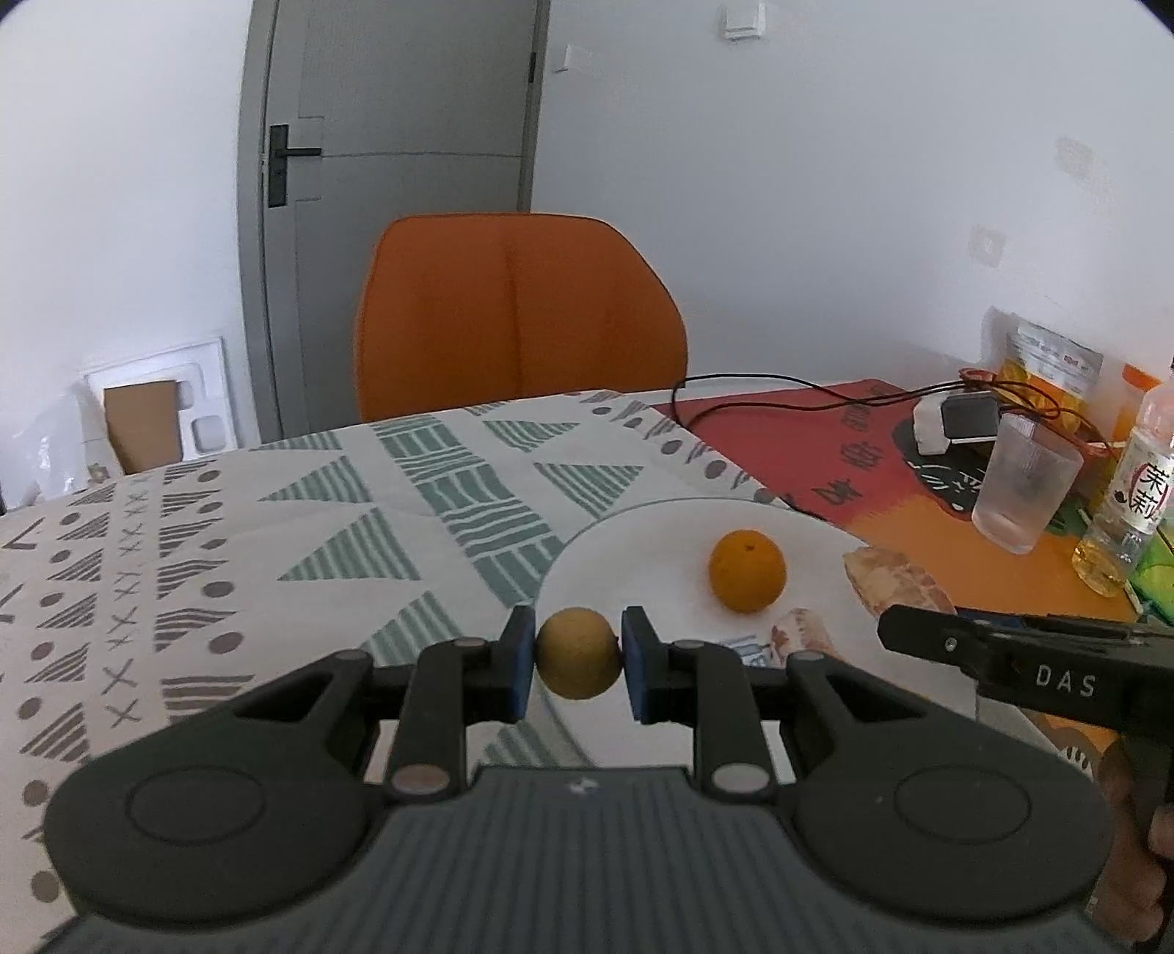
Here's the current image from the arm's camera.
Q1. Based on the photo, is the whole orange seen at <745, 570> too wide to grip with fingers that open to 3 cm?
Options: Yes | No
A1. Yes

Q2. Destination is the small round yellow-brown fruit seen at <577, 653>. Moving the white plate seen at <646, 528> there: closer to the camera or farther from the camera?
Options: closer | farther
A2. closer

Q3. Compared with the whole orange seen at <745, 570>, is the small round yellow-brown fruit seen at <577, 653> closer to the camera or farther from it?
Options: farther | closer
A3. closer

